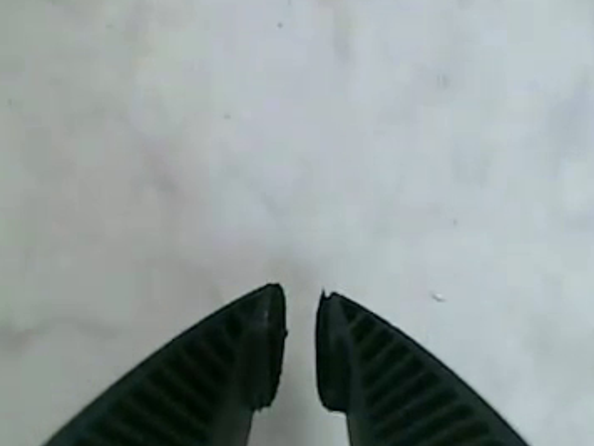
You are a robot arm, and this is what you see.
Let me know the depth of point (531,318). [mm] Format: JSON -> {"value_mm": 144}
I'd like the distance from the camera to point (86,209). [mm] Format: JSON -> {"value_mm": 157}
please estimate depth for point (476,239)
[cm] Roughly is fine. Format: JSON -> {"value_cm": 15}
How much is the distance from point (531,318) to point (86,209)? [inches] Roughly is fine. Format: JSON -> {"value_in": 4}
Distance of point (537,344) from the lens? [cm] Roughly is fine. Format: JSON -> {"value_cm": 14}
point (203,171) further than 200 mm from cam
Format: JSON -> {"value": false}
